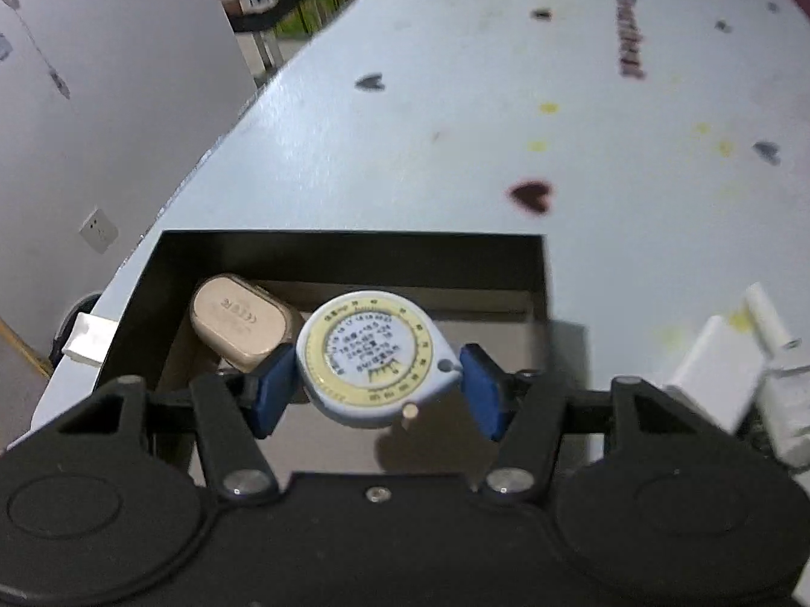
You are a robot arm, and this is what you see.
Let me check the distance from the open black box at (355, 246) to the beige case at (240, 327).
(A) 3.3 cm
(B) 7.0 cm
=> B
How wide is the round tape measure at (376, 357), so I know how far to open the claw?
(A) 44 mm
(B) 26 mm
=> A
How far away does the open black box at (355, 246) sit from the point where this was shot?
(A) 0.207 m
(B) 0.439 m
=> A
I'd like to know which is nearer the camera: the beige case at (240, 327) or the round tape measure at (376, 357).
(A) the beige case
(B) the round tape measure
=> B
